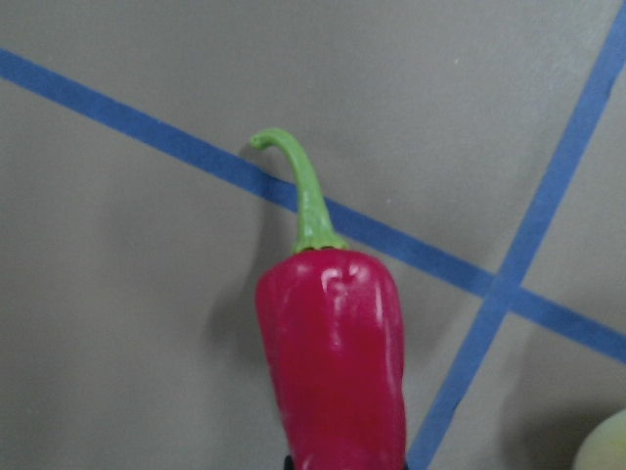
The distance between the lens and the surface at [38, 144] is 20.0 cm.
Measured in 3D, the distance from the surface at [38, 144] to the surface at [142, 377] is 11.4 cm.
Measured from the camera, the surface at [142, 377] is 21.0 cm away.
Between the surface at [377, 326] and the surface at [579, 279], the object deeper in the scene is the surface at [579, 279].
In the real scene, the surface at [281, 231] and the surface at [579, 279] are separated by 13.8 cm, point to point.
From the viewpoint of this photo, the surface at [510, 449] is 21.2 cm away.
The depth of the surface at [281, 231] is 20.5 cm.
